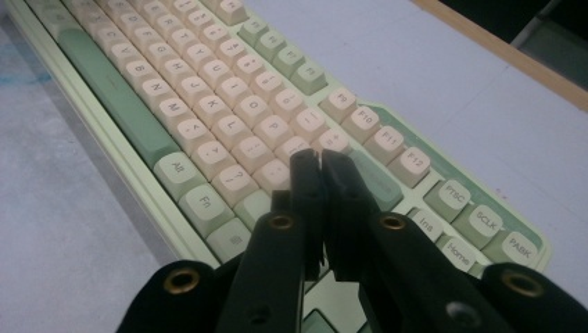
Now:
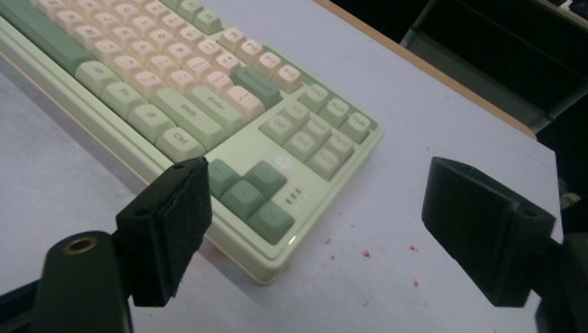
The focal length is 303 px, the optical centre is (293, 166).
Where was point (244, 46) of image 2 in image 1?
[355, 116]
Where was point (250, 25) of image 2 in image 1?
[354, 59]
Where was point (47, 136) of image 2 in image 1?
[121, 244]
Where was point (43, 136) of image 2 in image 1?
[117, 245]
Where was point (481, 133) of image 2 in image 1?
out of view
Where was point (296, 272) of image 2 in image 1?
out of view
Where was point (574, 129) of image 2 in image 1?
out of view
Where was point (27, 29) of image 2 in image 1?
[111, 109]
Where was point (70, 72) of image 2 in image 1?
[147, 164]
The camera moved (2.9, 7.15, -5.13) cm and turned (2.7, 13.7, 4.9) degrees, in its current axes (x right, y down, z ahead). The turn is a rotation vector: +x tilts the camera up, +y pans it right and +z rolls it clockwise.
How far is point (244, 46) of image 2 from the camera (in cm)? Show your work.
Match in image 1: (355, 116)
Lens distortion: small
Corrected for the turn = (355, 116) rotated by (-2.7, -13.7, -4.9) degrees = (278, 129)
Parallax in y = 129 − 46 = 83 px
Pixels from centre = 129 − 166 = -37 px
Depth = (focal length × move down − pixels from centre × move ahead) ÷ parallax = (303 × 7.15 − (-37) × (-5.13)) ÷ 83 = (2166.45 − 189.81) ÷ 83 = 1976.64 ÷ 83 = 23.8 cm
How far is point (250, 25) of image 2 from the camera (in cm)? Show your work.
Match in image 1: (354, 59)
Lens distortion: small
Corrected for the turn = (354, 59) rotated by (-2.7, -13.7, -4.9) degrees = (272, 75)
Parallax in y = 75 − 25 = 50 px
Pixels from centre = 75 − 166 = -91 px
Depth = (focal length × move down − pixels from centre × move ahead) ÷ parallax = (303 × 7.15 − (-91) × (-5.13)) ÷ 50 = (2166.45 − 466.83) ÷ 50 = 1699.62 ÷ 50 = 34.0 cm
